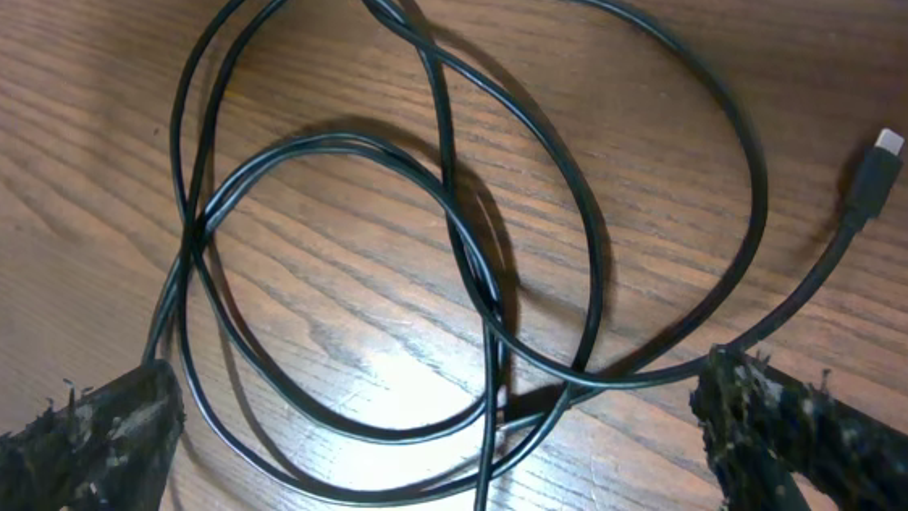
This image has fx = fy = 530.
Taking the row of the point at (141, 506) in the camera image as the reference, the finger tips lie above it.
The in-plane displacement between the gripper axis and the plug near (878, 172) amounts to 14.1 centimetres right and 1.7 centimetres up.
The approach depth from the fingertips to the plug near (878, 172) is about 8.1 centimetres.
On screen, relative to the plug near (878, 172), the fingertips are lower.
